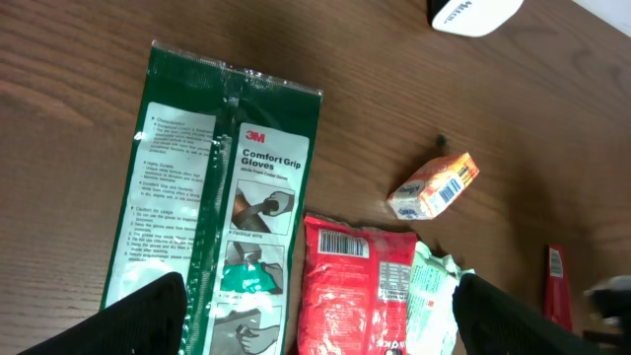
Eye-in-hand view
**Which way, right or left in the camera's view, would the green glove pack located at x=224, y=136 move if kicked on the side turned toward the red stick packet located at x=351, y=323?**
left

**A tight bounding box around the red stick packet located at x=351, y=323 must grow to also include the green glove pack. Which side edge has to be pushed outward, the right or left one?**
left

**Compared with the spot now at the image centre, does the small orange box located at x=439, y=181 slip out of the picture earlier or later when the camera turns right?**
later

